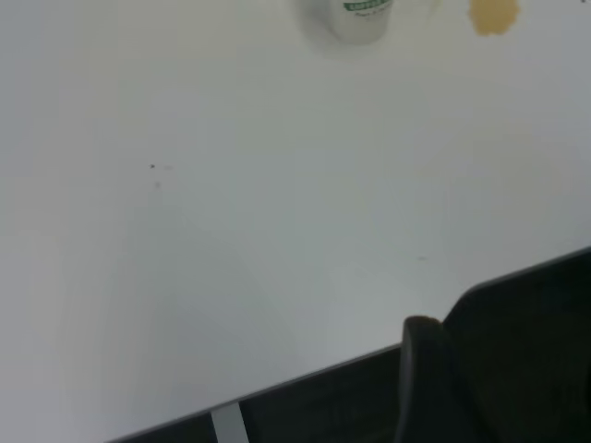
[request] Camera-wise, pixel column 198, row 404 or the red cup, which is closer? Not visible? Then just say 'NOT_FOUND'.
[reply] NOT_FOUND
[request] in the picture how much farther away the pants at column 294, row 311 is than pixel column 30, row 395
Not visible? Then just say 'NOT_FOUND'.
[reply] NOT_FOUND
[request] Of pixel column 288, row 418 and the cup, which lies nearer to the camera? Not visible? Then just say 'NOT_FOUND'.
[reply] From the camera's viewpoint, the closer of pixel column 288, row 418 and the cup is the cup.
